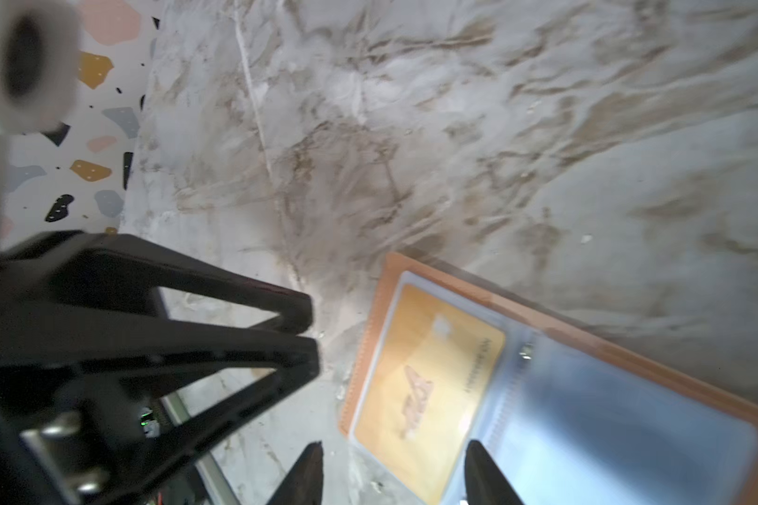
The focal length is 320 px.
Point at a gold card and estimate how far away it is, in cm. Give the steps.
Location: (443, 348)
Edge pixels: (391, 471), (456, 308)
Size in the image = sqrt((456 - 391)^2 + (471 - 308)^2) = 175 px
True size: about 8.5 cm
Distance = focal length * true size / size in the image = 320 * 8.5 / 175 = 15.5 cm
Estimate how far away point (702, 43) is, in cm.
10.8
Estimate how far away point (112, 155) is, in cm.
44.7
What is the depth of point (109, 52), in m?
0.403
